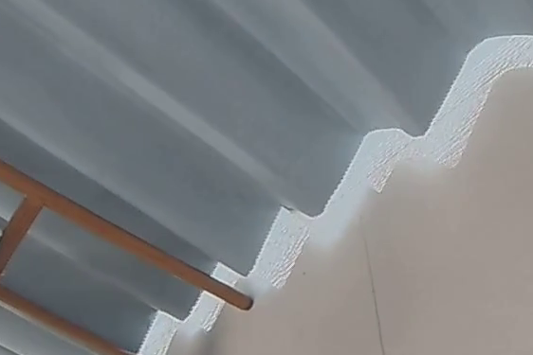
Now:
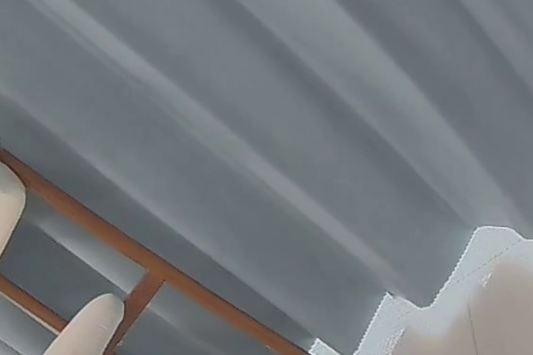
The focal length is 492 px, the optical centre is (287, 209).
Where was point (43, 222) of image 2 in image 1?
out of view
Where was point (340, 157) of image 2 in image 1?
[213, 62]
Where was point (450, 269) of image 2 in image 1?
[339, 176]
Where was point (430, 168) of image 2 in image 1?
[310, 70]
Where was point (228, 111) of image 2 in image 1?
[90, 18]
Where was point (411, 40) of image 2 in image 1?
out of view
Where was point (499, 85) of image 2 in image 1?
out of view
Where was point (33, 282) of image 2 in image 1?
out of view
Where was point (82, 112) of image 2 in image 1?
out of view
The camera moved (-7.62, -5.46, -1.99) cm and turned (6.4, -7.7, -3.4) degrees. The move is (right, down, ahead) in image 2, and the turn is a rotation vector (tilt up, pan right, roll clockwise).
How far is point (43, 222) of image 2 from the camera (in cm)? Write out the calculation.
Match in image 1: out of view, so can't triangulate
Depth by eye ≈ 80.2 cm
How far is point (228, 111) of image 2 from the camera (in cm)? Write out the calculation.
Match in image 1: (90, 18)
Lens distortion: too large to triangulate
Depth by eye ≈ 63.4 cm
